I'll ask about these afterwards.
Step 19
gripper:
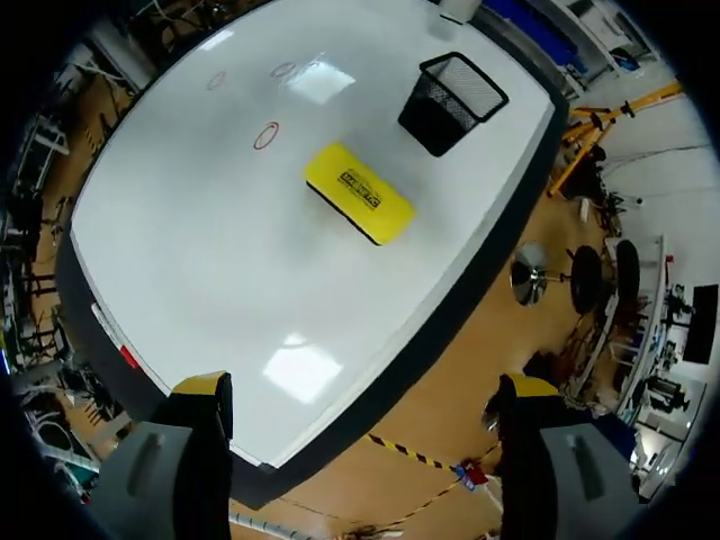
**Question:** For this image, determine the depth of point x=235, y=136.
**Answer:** 21.7 centimetres

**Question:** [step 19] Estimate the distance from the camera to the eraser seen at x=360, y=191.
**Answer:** 21.7 centimetres

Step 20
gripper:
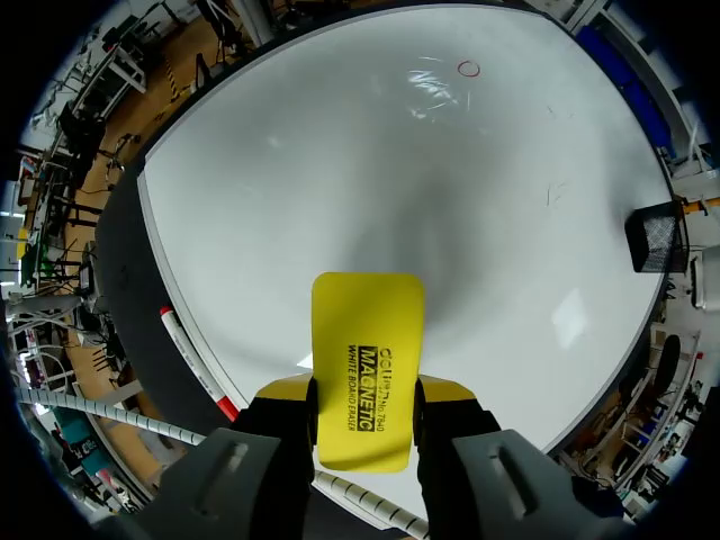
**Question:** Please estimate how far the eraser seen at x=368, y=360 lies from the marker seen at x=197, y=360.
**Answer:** 18.2 centimetres

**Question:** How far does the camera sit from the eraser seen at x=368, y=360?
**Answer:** 9.2 centimetres

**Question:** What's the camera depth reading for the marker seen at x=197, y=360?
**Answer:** 17.0 centimetres

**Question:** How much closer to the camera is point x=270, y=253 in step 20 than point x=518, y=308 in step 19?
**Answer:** 102.1 centimetres

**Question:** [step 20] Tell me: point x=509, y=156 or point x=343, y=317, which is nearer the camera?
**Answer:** Point x=343, y=317

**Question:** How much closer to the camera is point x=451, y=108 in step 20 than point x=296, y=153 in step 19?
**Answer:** 6.6 centimetres

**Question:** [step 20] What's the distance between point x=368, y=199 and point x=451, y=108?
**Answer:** 12.1 centimetres

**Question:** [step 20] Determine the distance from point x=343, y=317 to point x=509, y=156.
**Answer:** 19.6 centimetres

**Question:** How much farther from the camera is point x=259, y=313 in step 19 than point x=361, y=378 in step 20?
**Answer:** 13.9 centimetres

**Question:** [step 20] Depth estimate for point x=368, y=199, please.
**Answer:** 16.7 centimetres

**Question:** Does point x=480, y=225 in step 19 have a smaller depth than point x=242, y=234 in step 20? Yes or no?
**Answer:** No

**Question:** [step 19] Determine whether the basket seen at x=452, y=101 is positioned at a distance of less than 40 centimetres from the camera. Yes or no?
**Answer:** Yes

